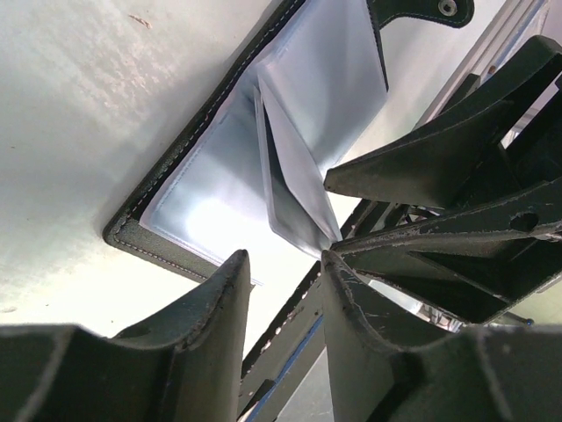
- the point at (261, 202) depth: 7.7 in
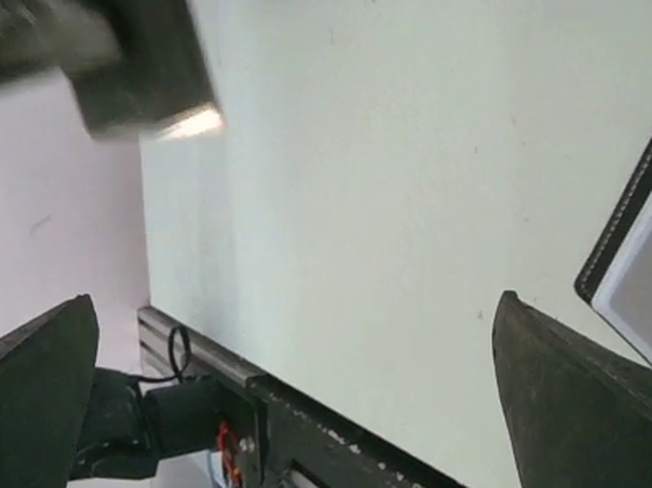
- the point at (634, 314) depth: 9.6 in
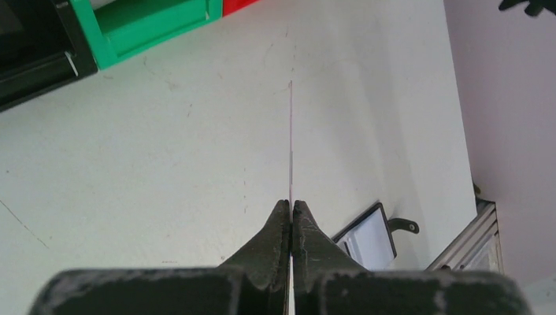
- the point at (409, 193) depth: 21.8 in
